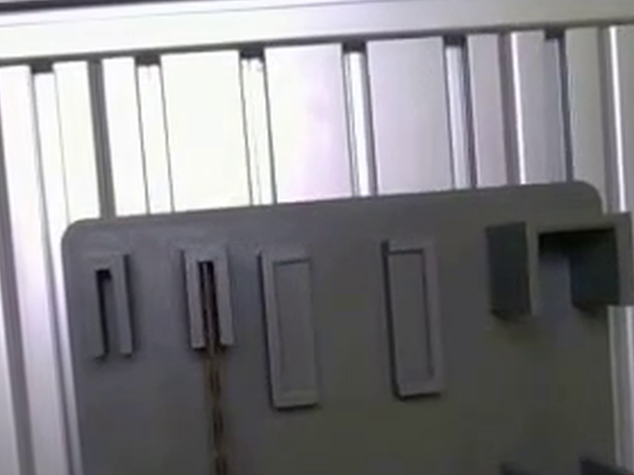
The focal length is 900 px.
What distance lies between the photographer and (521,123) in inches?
14.32

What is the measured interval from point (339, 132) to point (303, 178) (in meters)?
0.022

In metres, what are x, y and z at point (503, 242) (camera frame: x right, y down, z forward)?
(0.066, 0.003, 0.335)

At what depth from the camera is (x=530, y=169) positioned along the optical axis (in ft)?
1.191

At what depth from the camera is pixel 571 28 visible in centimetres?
37.1

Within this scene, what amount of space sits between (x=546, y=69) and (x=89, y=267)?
0.193 metres

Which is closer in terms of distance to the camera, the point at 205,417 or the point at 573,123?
the point at 205,417

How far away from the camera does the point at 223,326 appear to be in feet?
1.043

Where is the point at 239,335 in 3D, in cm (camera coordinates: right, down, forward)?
(-2.9, 3.7, 33.1)

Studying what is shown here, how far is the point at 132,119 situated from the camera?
33.8 cm

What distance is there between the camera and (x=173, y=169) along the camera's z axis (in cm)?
33.9

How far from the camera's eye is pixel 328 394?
336 millimetres

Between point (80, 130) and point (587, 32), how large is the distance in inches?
7.81

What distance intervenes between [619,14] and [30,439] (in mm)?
280

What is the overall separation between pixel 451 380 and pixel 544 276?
54mm

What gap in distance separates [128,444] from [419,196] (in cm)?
14.3

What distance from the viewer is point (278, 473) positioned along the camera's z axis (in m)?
0.332

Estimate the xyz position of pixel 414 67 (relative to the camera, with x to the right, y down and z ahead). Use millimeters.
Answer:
(36, -64, 357)

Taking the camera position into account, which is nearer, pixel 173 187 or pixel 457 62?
pixel 173 187

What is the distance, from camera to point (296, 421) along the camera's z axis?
0.334 meters

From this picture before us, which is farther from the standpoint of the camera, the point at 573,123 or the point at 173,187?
the point at 573,123
